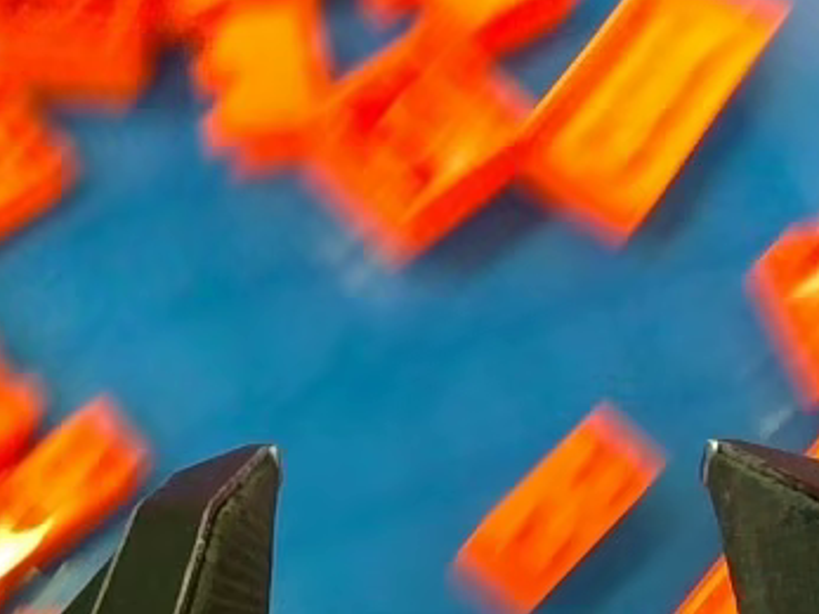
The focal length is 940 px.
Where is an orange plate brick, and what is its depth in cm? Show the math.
Pixel: (633, 105)
Edges: (589, 45), (707, 128)
Span in pixels = √((707 − 589)² + (128 − 45)²) = 144 px
True span ≈ 3.0 cm
Distance = focal length × true span / span in pixels = 940 × 3.0 / 144 = 19.6 cm
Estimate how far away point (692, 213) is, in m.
0.192
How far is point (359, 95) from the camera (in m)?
0.186
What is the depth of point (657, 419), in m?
0.176
